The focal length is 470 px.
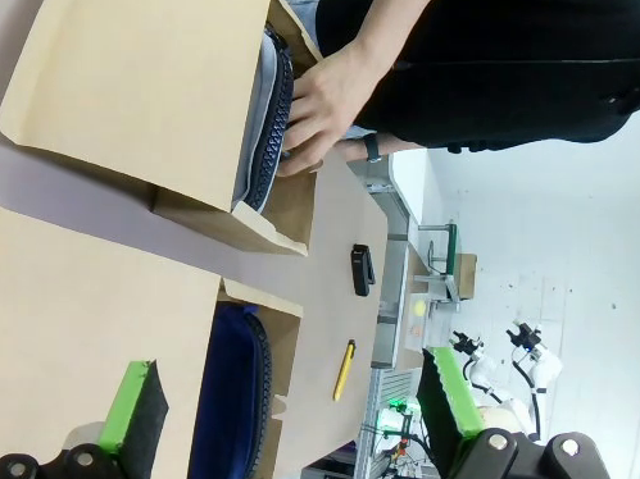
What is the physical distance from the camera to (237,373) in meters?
0.430

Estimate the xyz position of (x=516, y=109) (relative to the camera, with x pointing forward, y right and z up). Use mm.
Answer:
(671, 311, 203)

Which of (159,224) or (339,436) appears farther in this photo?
(339,436)

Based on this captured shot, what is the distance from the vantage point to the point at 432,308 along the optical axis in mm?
2704

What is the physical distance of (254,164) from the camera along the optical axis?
1.380 ft

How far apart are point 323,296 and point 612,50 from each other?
63.3cm

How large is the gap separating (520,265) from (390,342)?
2.002m

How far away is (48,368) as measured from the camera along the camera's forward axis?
239mm

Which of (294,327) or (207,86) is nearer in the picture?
(207,86)

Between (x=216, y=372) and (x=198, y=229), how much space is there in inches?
5.74

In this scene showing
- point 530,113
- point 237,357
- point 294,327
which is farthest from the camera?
point 530,113

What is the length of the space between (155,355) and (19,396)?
4.25 inches

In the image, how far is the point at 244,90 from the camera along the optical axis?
0.384m

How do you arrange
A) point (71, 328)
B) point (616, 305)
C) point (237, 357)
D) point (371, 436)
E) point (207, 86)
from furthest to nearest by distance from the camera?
point (616, 305) > point (371, 436) > point (237, 357) > point (207, 86) > point (71, 328)

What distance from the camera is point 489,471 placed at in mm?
86

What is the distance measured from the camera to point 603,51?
0.550 metres

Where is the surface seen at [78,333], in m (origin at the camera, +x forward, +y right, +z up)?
(0.259, -0.150, -0.059)

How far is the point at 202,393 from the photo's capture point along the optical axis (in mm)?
429

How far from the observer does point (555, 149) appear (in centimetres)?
304.9

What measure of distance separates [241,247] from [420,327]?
1982 mm

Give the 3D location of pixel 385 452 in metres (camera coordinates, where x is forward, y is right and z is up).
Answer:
(2.321, 0.368, -1.148)

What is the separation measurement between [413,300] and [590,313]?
2.104 m

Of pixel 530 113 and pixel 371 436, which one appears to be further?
pixel 371 436
